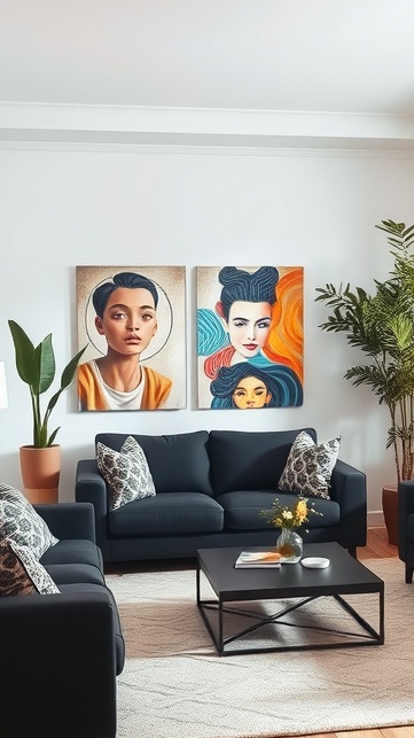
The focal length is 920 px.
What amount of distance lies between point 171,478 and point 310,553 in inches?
65.6

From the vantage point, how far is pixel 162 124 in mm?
6205

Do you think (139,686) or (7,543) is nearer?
(7,543)

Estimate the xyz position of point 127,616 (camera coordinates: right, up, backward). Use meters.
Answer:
(-0.41, -1.27, -4.69)

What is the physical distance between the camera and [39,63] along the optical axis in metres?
5.23

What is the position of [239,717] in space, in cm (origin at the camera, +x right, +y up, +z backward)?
(12, -130, -337)

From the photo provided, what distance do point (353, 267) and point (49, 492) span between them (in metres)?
2.74

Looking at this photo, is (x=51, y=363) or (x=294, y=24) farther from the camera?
(x=51, y=363)

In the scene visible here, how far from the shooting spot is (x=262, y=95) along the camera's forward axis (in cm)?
592

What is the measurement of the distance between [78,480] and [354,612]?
6.42 feet

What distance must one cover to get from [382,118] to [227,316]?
1.71 metres

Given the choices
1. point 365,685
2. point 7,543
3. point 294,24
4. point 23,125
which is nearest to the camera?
point 7,543

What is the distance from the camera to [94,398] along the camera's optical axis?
6578 millimetres

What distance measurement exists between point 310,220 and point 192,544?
8.57ft

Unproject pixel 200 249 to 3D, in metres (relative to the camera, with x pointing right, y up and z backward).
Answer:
(-0.05, 0.85, -6.69)

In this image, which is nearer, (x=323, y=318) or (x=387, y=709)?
(x=387, y=709)

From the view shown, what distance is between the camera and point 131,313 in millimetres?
6589

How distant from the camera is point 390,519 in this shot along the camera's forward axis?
20.7 feet

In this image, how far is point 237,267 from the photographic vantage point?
22.0ft

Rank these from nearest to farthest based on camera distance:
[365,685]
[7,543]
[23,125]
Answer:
[7,543]
[365,685]
[23,125]

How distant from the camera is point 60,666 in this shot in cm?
284

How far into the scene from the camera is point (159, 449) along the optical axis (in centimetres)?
618

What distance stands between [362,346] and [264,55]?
7.50ft
